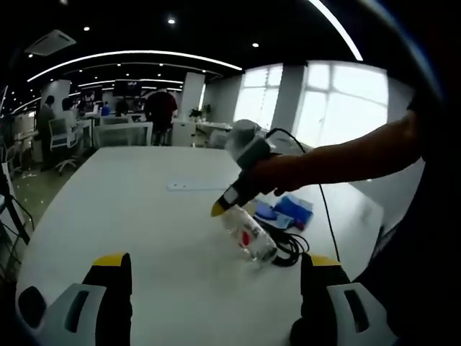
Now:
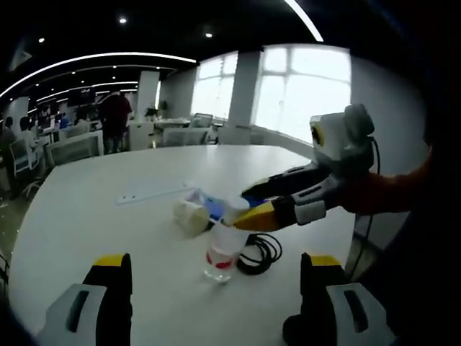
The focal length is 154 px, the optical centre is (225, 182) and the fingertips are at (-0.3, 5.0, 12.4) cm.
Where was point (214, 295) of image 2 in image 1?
[239, 285]
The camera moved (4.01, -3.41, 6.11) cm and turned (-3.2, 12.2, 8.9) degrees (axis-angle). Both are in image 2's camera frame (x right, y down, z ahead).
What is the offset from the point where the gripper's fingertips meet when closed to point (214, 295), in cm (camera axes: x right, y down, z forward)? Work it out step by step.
Match in image 1: (239, 285)
Lens distortion: too large to triangulate
Estimated depth ≈ 22.2 cm
Right of the camera ≈ -1.9 cm
Down from the camera ≈ 20.4 cm
Offset = (right, down, depth) − fingertips = (-1.9, 20.4, 22.2) − (-0.3, 5.0, 12.4) = (-1.6, 15.4, 9.8) cm
Between the fingers? no
